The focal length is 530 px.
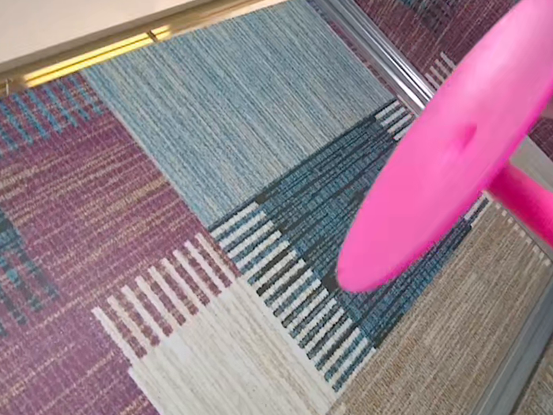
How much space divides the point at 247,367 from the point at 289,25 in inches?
19.40

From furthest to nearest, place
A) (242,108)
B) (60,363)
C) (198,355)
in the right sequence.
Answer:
(242,108) > (198,355) > (60,363)

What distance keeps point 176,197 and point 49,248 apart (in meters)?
0.130

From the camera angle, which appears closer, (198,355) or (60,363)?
(60,363)

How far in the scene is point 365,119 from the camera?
777 mm

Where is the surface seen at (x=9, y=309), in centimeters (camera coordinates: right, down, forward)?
(-21.8, 8.0, 49.6)

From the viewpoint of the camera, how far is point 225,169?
0.641 meters

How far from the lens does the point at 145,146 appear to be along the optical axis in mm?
616

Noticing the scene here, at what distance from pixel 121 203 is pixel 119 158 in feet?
0.164

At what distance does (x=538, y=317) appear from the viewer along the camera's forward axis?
64.0 centimetres

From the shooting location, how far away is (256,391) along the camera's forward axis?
0.533 metres

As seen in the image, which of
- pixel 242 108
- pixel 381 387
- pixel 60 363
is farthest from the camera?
pixel 242 108

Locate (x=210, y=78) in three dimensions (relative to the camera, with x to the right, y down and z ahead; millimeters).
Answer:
(-78, -154, 699)

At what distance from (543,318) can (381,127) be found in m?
0.339

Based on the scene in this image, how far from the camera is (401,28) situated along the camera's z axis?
81.9 cm

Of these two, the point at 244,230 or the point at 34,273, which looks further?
the point at 244,230

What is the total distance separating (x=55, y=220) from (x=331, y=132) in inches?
14.10

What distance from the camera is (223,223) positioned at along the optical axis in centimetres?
60.5

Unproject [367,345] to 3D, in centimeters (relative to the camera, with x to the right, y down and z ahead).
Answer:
(10.6, 14.7, 60.0)

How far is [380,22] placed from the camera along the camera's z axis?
0.844m

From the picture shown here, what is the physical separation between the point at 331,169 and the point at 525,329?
314 mm

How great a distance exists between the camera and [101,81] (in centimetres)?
63.6

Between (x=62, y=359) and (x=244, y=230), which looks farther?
(x=244, y=230)
